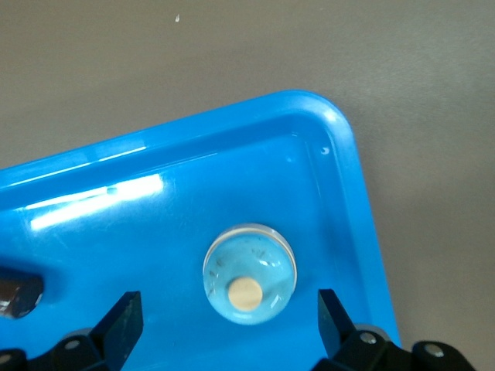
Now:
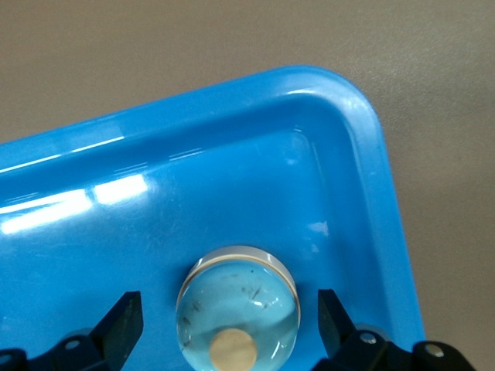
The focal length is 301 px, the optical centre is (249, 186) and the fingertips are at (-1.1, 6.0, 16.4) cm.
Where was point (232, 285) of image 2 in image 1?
[244, 248]
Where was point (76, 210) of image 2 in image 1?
[111, 202]
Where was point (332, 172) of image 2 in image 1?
[320, 167]
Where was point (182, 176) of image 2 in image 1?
[199, 174]
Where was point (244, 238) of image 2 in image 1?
[253, 218]
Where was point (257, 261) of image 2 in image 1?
[263, 233]
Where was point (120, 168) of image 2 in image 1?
[145, 169]
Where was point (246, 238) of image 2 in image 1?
[255, 218]
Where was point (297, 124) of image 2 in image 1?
[293, 131]
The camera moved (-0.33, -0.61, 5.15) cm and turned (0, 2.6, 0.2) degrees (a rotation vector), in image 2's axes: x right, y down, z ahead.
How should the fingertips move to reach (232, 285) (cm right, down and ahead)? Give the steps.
Same point in image 1: (244, 248)
Lens distortion: small
Without the rotation = (244, 248) rotated by (0, -2.6, -0.2) degrees = (231, 248)
Parallax in y = 248 - 285 = -37 px
Pixels from centre = 248 - 186 = 62 px
Depth = (focal length · move down - pixels from centre · move ahead) / parallax = (301 · (-0.61) - 62 · 5.15) / (-37) = (-183.61 - 319.3) / (-37) = -502.91 / (-37) = 13.6 cm
Right of the camera = (x - centre x) · depth / focal length = (232 - 249) · 13.6 / 301 = -0.8 cm
Down from the camera = (y - centre y) · depth / focal length = (285 - 186) · 13.6 / 301 = 4.5 cm
From the fingertips = (right, down, depth) - fingertips = (-0.8, 4.5, 13.6) - (-1.1, 6.0, 16.4) = (0.3, -1.5, -2.8) cm
Would the fingertips close on that exact spot? maybe
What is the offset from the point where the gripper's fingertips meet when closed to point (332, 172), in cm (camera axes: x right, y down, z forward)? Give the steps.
Same point in image 1: (320, 167)
Lens distortion: small
Without the rotation = (320, 167) rotated by (0, -2.6, -0.2) degrees = (306, 167)
Parallax in x = 306 - 332 = -26 px
Pixels from centre = 306 - 249 = 57 px
Depth = (focal length · move right - pixels from centre · move ahead) / parallax = (301 · (-0.33) - 57 · 5.15) / (-26) = (-99.33 - 293.55) / (-26) = -392.88 / (-26) = 15.1 cm
Right of the camera = (x - centre x) · depth / focal length = (332 - 249) · 15.1 / 301 = 4.2 cm
Down from the camera = (y - centre y) · depth / focal length = (172 - 186) · 15.1 / 301 = -0.7 cm
From the fingertips = (right, down, depth) - fingertips = (4.2, -0.7, 15.1) - (-1.1, 6.0, 16.4) = (5.3, -6.7, -1.3) cm
Would the fingertips close on that exact spot? no
